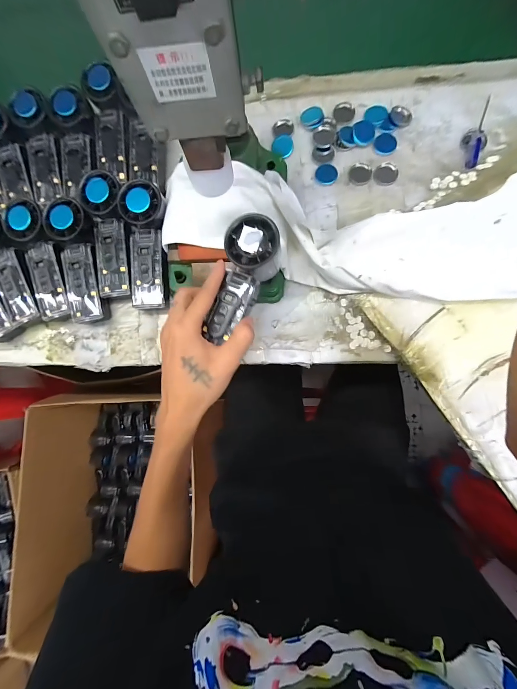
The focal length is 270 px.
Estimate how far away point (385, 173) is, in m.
0.368
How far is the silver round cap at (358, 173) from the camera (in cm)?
37.4
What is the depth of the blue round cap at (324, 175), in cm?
38.2
